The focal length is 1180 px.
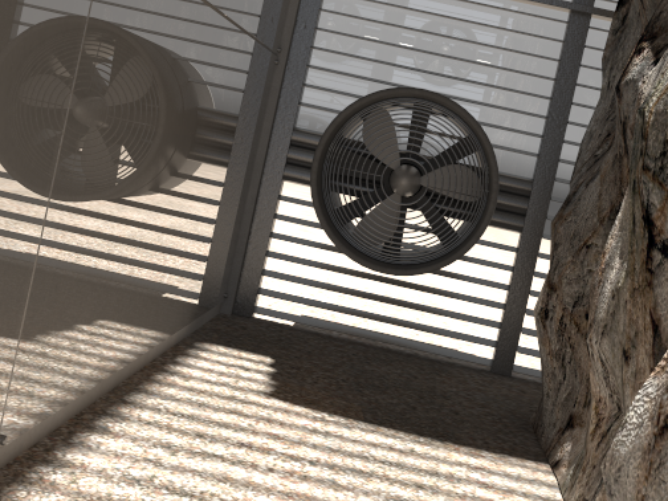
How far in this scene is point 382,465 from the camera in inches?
280

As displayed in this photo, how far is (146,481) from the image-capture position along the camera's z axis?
5.87 m

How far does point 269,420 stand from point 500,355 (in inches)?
167

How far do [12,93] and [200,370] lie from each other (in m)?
4.40

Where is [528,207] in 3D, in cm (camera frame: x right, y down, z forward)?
(186, -41, 1121)

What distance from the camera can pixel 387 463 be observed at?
7.19 metres

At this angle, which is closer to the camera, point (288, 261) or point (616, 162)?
point (616, 162)

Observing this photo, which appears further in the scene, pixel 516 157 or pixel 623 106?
pixel 516 157

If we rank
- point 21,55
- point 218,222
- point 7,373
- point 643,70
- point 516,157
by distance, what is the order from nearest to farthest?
point 21,55 < point 7,373 < point 643,70 < point 218,222 < point 516,157

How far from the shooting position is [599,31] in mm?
11172

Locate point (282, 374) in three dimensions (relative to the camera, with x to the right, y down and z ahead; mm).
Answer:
(-391, 950, 9145)

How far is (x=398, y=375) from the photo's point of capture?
33.3ft

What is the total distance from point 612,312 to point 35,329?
308 centimetres

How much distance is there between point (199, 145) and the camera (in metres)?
8.36

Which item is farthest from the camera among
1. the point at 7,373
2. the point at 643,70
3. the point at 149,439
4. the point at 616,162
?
the point at 616,162

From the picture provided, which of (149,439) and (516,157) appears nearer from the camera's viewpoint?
(149,439)

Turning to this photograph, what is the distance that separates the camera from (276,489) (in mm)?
6183

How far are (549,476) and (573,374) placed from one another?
808 mm

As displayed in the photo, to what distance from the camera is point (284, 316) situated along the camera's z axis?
11.5 meters

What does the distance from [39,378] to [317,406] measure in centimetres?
289

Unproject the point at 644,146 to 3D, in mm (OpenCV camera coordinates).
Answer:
(1539, -514, 5756)

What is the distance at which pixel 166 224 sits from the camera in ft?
25.8

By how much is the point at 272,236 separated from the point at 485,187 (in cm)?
225
